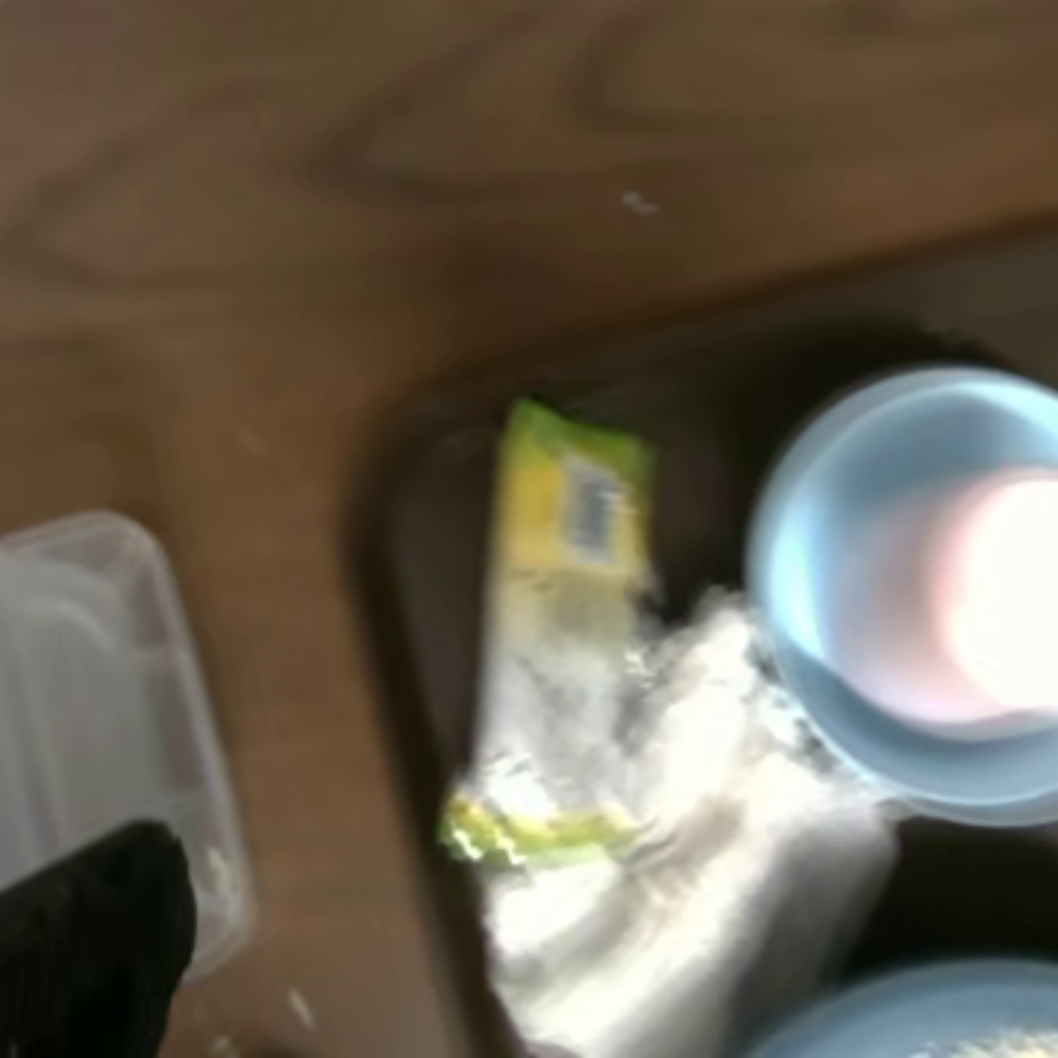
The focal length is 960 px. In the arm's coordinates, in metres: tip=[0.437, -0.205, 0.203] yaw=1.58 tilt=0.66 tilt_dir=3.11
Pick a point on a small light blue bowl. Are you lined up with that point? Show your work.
Small light blue bowl: pixel (933, 427)
Where the gripper would land if it went straight down: (603, 778)
Error right in the picture: about 0.092 m
Error up in the picture: about 0.098 m
Picture right, in the arm's axes = (cos(yaw), sin(yaw)) = (cos(1.58), sin(1.58)) = (-0.009, 1.000)
Picture up, in the arm's axes = (-sin(yaw), cos(yaw)) = (-1.000, -0.009)
Move = error right * picture right + error up * picture up = 0.092 * (-0.009, 1.000) + 0.098 * (-1.000, -0.009) = (-0.099, 0.091) m
Goal = tip + move = (0.437, -0.205) + (-0.099, 0.091) = (0.338, -0.114) m
Distance to move = sqrt((-0.099)^2 + 0.091^2) = 0.134 m
Lined up (within 0.02 m)? 0.134 >= 0.02, so no
